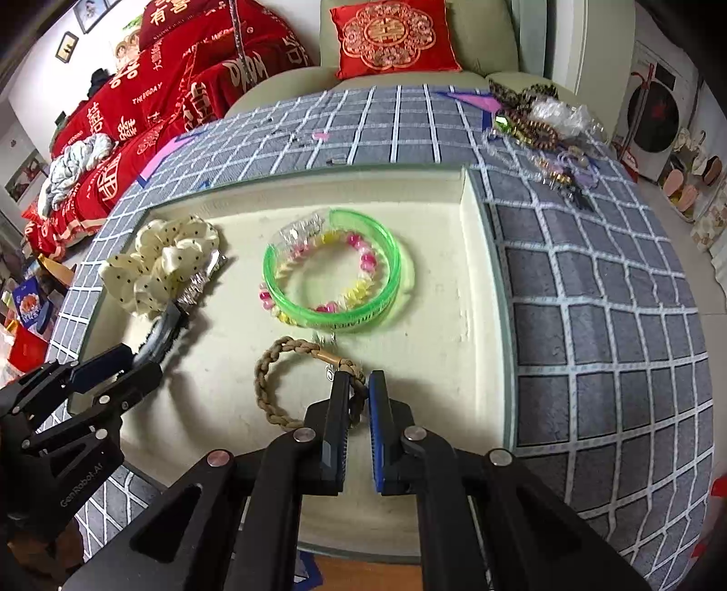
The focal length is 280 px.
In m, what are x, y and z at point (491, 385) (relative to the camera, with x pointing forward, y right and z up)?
(0.111, 0.060, -0.033)

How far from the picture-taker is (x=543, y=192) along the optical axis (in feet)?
0.60

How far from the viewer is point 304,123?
0.29 m

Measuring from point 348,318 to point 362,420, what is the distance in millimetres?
51

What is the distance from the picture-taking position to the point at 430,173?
0.17 m

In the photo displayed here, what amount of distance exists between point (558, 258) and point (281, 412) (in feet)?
0.65

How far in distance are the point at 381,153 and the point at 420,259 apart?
5.16 inches

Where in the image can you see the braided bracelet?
(291, 387)

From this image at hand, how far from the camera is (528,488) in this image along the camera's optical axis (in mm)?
48

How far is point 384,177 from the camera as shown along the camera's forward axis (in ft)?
0.57

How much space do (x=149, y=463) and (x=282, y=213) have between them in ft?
0.70

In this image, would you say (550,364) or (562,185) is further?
(562,185)

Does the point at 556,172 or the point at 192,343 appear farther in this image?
the point at 556,172

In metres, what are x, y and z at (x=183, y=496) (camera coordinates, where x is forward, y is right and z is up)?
(0.046, -0.041, -0.044)

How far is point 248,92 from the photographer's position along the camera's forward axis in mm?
585

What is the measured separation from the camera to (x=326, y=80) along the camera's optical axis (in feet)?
2.18

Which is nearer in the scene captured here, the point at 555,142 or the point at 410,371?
the point at 410,371

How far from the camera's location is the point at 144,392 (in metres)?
0.14
